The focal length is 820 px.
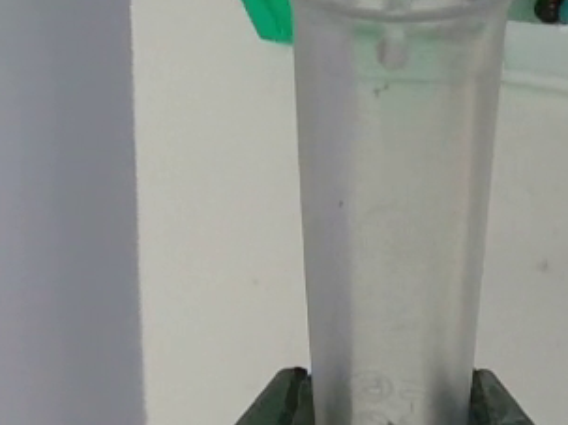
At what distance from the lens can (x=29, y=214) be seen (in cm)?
51.4

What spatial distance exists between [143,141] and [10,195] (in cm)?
8.3

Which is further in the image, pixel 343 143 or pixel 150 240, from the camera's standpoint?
pixel 150 240

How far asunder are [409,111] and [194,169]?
1.338 feet

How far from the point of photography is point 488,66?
9.7 cm

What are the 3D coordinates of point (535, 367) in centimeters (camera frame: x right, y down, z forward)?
(11.4, 7.0, 35.4)

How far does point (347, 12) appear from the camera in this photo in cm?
9.3

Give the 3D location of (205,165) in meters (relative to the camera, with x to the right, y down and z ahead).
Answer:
(-0.044, -0.027, 0.494)

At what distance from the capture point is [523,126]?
0.364m

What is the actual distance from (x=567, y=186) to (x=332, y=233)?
269mm

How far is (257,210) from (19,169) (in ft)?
0.488

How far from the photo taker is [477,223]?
107 mm

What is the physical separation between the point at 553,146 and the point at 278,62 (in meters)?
0.170

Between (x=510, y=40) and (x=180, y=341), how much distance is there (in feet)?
0.901

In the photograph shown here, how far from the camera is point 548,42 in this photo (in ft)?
1.033

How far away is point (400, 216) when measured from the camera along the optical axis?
10.5 cm

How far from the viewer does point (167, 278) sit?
510 millimetres

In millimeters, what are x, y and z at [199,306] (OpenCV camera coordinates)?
(-48, 56, 492)

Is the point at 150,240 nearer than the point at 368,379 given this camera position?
No

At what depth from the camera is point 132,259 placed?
54.2 cm
